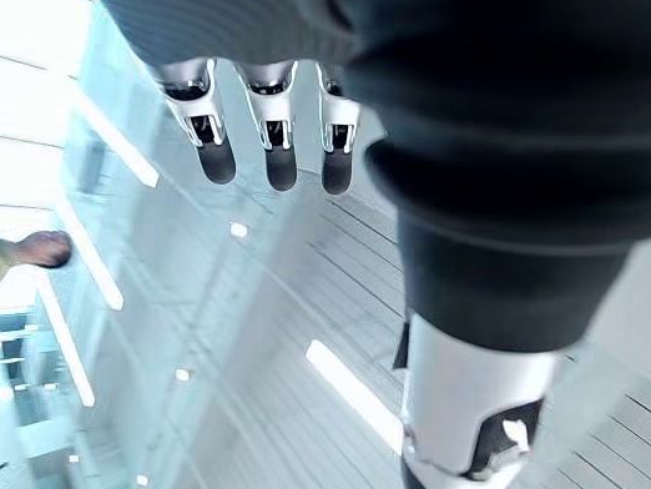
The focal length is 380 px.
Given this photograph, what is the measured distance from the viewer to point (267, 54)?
74 mm

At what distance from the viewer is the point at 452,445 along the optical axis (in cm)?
10.7

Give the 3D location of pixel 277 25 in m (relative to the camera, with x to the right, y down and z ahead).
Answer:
(-0.008, -0.037, 0.064)

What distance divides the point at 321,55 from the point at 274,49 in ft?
0.033

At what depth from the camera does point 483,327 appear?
75 millimetres

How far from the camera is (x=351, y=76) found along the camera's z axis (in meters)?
0.068

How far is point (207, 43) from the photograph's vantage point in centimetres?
7.5

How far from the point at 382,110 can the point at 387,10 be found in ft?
0.051

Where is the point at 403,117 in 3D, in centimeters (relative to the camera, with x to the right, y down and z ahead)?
(1.2, -2.0, 6.0)

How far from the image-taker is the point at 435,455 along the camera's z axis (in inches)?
4.46

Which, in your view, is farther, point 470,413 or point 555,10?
point 470,413

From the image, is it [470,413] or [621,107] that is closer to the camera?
[621,107]

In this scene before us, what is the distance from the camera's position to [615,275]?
0.209 feet

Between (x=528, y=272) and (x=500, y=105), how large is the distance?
0.032 m

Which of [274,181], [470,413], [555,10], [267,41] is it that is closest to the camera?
[555,10]

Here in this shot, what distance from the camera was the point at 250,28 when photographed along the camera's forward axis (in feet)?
0.218

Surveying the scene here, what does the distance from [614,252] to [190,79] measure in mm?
118

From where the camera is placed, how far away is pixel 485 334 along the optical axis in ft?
0.249

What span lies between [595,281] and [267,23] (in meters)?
0.071

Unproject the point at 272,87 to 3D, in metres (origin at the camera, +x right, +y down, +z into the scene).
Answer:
(-0.022, -0.067, 0.163)

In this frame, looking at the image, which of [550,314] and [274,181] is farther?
[274,181]

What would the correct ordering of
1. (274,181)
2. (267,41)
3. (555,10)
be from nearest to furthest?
(555,10) < (267,41) < (274,181)
